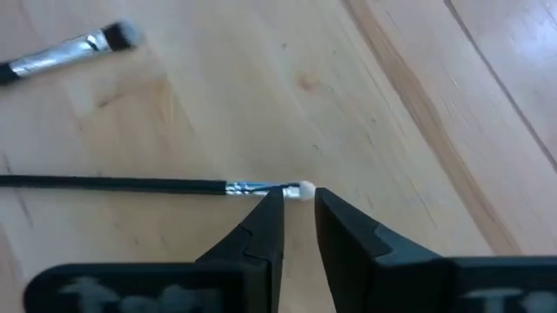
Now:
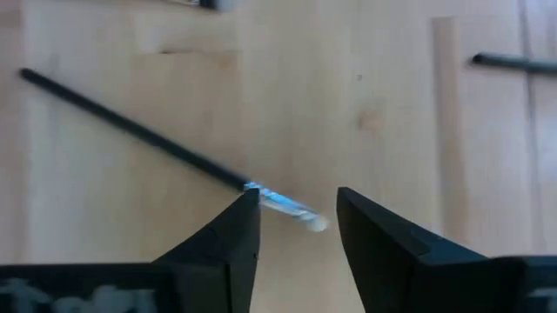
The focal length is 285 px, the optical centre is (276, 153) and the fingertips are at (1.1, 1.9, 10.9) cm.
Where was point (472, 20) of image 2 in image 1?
out of view
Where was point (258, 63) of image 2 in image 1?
[188, 75]
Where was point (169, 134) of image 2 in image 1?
[135, 174]
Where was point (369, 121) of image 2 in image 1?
[310, 78]
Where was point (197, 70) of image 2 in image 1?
[137, 107]
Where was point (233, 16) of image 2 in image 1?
[149, 45]
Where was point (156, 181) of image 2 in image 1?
[136, 217]
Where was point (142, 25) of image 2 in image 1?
[74, 92]
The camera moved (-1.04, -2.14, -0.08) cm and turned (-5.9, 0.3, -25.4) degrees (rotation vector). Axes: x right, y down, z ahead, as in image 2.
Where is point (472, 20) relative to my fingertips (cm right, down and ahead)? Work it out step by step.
Match in image 1: out of view, so can't triangulate
Depth ≈ 12.6 cm
Right of the camera ≈ 8.8 cm
Down from the camera ≈ -6.0 cm
Offset = (right, down, depth) - fingertips = (8.8, -6.0, 12.6) - (1.1, 1.9, 10.9) = (7.7, -7.9, 1.7) cm
Is that point where the fingertips would close? no
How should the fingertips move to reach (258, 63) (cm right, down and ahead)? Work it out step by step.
Match in image 1: (188, 75)
Lens distortion: small
Without the rotation = (188, 75) rotated by (5.9, -0.3, 25.4) degrees = (233, 11)
Parallax in y = 11 - 63 = -52 px
Pixels from centre = 11 - 153 = -142 px
Depth = (focal length * move down - pixels from centre * move ahead) / parallax = (285 * (-2.14) - (-142) * (-0.08)) / (-52) = (-609.9 - 11.36) / (-52) = -621.26 / (-52) = 11.9 cm
Right of the camera = (x - centre x) * depth / focal length = (258 - 276) * 11.9 / 285 = -0.8 cm
Down from the camera = (y - centre y) * depth / focal length = (63 - 153) * 11.9 / 285 = -3.8 cm
Offset = (right, down, depth) - fingertips = (-0.8, -3.8, 11.9) - (1.1, 1.9, 10.9) = (-1.9, -5.7, 1.0) cm
Is that point where the fingertips would close? no
